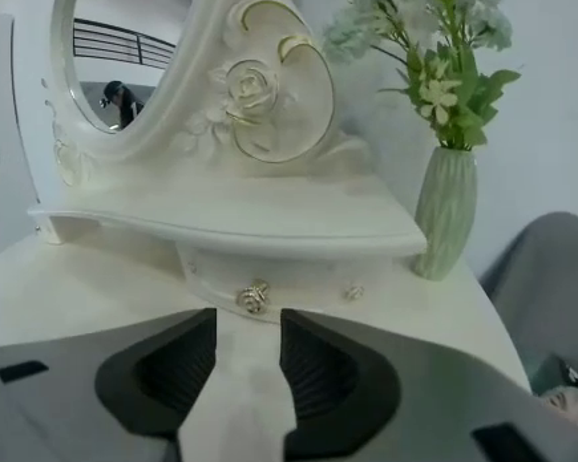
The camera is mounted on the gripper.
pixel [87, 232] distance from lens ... 297 mm
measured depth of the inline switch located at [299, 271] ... No inline switch visible
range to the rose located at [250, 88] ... 169 mm
